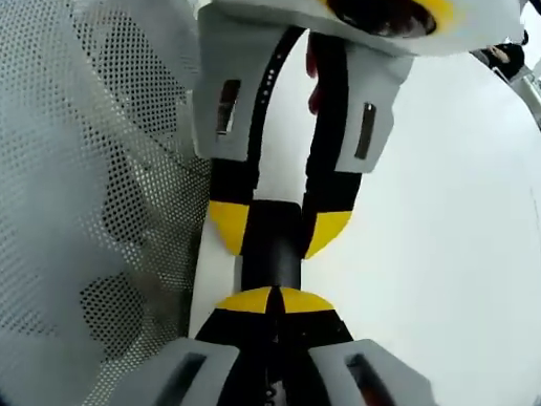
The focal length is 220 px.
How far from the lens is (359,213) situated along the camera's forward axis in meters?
0.169

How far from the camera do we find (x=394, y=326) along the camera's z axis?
0.138 meters

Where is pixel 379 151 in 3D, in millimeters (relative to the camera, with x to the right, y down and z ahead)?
(53, -24, 96)

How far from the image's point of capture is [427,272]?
0.154 m

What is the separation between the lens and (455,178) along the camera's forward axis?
0.189 metres

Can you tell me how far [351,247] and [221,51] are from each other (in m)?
0.153

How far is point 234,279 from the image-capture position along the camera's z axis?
0.482ft

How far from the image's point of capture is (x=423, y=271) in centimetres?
15.4

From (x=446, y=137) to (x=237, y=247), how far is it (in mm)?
279

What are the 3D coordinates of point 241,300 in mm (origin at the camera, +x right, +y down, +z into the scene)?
(-13, 45, 95)

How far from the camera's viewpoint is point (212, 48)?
0.065m

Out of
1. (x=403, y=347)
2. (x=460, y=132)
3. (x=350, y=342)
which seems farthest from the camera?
(x=460, y=132)

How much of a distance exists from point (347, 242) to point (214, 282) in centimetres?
10.2

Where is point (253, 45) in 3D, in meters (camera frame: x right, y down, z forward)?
(-0.007, -0.057, 0.065)

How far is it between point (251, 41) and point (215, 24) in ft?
0.049

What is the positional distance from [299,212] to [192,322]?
0.362ft

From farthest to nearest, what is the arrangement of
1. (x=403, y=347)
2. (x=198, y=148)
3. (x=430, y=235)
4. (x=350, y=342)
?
1. (x=430, y=235)
2. (x=403, y=347)
3. (x=198, y=148)
4. (x=350, y=342)

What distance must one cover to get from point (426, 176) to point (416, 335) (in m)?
0.155

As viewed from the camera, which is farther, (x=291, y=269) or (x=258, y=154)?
(x=291, y=269)

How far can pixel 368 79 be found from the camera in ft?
0.240

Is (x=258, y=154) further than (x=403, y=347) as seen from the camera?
No

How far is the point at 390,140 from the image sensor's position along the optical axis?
19.7 cm

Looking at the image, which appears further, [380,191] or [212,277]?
[380,191]
